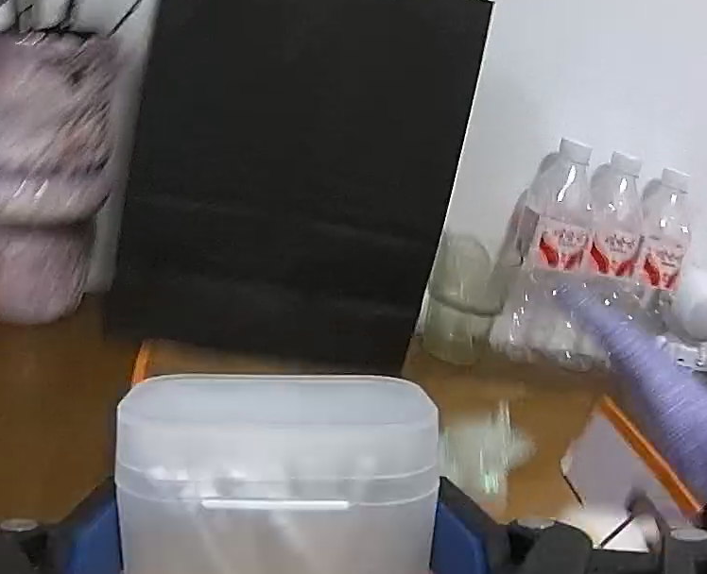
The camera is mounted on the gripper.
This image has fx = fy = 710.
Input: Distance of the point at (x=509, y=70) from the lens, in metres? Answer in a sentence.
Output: The camera sees the point at (x=509, y=70) at a depth of 0.650 m.
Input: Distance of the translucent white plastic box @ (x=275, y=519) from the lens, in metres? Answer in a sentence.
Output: The camera sees the translucent white plastic box @ (x=275, y=519) at a depth of 0.125 m.
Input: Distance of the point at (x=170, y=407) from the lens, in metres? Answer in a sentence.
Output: The camera sees the point at (x=170, y=407) at a depth of 0.134 m.
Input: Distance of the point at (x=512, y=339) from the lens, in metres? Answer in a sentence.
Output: The camera sees the point at (x=512, y=339) at a depth of 0.722 m.
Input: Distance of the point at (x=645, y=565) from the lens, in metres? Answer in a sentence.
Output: The camera sees the point at (x=645, y=565) at a depth of 0.094 m.
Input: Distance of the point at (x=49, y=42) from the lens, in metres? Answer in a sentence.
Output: The camera sees the point at (x=49, y=42) at a depth of 0.467 m.
